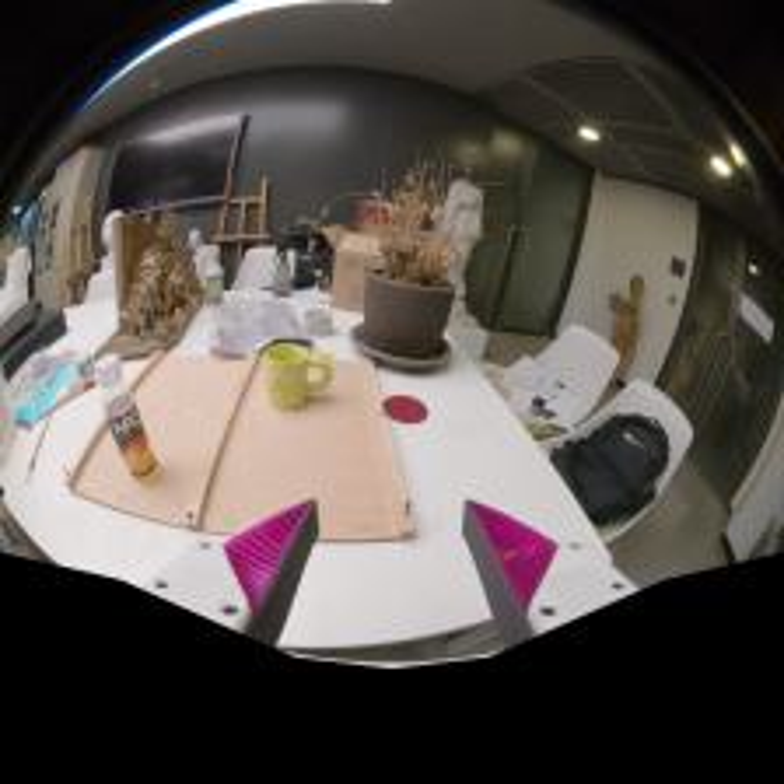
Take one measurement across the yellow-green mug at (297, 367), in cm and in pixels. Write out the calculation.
True size ≈ 11.6 cm
Endpoints: (297, 344), (297, 407)
Size in pixels = 407 - 344 = 63 px
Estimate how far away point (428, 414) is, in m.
0.600
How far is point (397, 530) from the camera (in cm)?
35.5
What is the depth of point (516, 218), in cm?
283.8
